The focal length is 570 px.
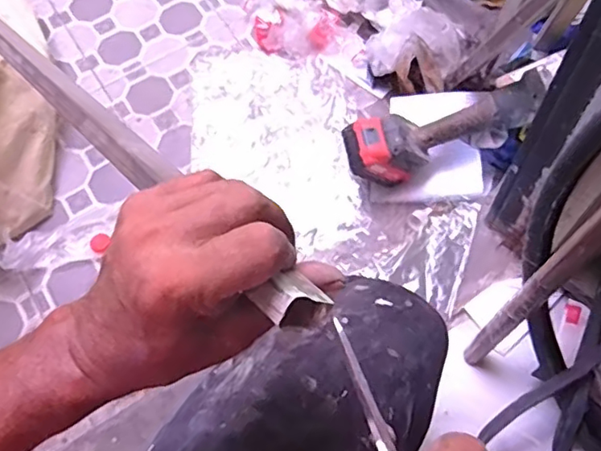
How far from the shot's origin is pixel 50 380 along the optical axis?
300 millimetres

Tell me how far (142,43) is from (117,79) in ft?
0.281

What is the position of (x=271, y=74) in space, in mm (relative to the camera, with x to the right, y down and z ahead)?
(-49, -268, 1041)

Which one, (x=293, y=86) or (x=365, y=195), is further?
(x=293, y=86)

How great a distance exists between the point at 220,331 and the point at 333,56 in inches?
32.35

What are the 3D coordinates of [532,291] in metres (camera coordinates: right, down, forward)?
(0.237, 0.067, 0.566)

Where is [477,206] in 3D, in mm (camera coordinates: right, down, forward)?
(260, -28, 821)

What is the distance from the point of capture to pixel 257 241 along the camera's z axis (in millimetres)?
254

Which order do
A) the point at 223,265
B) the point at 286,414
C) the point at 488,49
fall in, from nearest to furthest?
the point at 223,265 → the point at 286,414 → the point at 488,49

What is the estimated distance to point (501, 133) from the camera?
2.744ft

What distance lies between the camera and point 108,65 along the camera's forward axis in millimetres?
1087

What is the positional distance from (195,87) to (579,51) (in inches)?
27.80

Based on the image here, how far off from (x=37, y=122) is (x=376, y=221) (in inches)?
21.95

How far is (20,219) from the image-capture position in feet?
3.068

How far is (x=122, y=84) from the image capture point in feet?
3.494

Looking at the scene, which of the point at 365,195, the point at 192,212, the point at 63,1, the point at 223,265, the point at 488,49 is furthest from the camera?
the point at 63,1

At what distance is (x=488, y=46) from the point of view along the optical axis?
0.765 m

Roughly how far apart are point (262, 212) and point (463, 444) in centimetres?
14.5

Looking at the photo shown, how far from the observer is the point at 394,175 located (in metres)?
0.892

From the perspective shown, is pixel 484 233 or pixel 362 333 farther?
pixel 484 233

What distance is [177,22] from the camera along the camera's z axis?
111.7 centimetres

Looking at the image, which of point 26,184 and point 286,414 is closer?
point 286,414

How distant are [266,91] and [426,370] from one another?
0.675m
